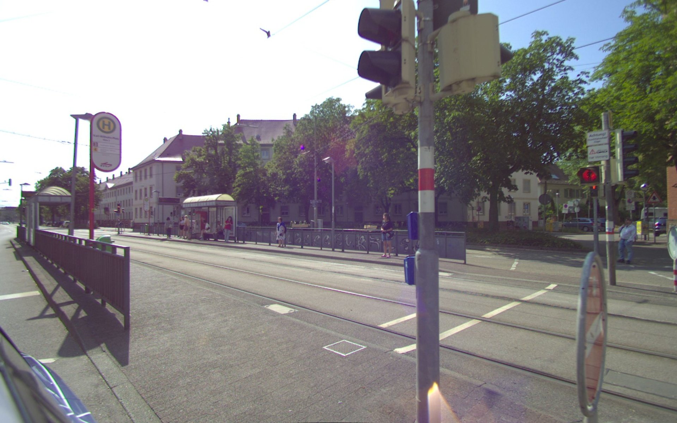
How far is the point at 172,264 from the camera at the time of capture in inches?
500

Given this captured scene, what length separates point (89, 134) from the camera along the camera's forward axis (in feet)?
22.8

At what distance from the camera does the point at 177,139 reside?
193 feet

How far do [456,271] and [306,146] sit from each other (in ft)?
87.3

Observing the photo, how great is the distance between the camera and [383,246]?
12.6 metres

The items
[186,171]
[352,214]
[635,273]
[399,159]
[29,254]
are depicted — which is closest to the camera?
[635,273]

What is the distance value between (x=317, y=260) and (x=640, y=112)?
17.2 m

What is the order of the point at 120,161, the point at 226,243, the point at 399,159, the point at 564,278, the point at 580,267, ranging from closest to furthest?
the point at 120,161, the point at 564,278, the point at 580,267, the point at 226,243, the point at 399,159

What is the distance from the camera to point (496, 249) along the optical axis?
60.3 ft

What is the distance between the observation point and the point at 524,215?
47313 millimetres

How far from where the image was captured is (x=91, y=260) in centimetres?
594

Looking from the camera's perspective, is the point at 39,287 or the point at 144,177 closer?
the point at 39,287

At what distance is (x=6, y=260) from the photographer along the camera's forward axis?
14303mm

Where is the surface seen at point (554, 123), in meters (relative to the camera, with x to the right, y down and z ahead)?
(10.94, -4.18, 17.42)

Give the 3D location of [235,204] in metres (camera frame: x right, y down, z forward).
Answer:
(-6.18, -0.38, 22.23)

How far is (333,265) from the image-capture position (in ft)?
38.2

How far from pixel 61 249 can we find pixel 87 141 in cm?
363

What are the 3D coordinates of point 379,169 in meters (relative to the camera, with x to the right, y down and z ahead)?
(3.51, -3.04, 26.54)

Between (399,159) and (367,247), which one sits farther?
(399,159)

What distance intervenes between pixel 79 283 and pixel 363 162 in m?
24.5

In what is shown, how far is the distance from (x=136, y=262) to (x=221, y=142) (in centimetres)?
3923

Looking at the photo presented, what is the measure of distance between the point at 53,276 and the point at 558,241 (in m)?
19.6

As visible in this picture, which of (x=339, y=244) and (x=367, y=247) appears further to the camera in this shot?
(x=339, y=244)
